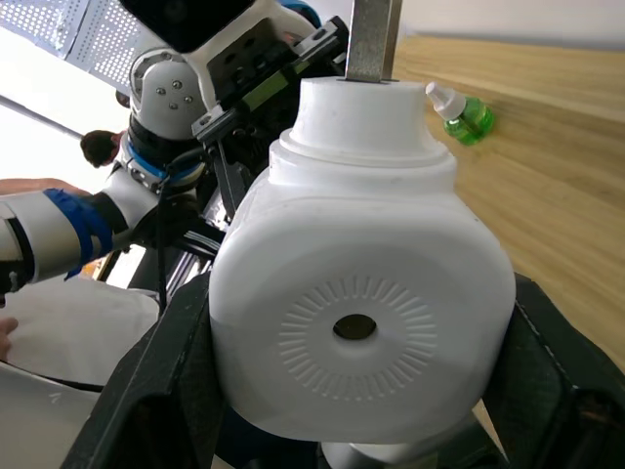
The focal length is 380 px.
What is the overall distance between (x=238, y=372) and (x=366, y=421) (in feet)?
0.097

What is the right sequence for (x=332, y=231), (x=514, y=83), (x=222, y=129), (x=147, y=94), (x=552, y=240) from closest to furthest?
(x=332, y=231) → (x=222, y=129) → (x=147, y=94) → (x=552, y=240) → (x=514, y=83)

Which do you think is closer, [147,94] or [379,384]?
[379,384]

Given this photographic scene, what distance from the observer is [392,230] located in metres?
0.063

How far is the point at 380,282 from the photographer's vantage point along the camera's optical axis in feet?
0.224

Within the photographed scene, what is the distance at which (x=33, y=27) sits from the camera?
1.073 meters

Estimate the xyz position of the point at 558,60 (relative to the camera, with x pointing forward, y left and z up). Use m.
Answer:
(0.359, -0.231, 0.167)

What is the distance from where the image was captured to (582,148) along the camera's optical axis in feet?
1.012

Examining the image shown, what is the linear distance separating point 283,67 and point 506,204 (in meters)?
0.274

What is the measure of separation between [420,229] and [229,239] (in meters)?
0.033

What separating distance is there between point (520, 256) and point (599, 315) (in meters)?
0.074

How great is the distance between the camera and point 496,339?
2.85 inches

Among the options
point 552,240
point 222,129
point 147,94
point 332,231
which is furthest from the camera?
point 552,240

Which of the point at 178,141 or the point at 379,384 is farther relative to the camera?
the point at 178,141

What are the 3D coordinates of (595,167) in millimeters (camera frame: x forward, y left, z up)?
(294, -218, 53)

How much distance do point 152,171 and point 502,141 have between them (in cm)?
32.4

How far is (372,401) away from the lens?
0.079 meters

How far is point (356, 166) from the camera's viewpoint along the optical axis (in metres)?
0.065

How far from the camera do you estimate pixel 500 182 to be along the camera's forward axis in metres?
0.361

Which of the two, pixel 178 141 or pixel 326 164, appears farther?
pixel 178 141

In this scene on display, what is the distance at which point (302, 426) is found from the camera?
0.082 meters

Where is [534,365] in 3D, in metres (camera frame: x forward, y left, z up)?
(0.066, -0.038, -0.023)
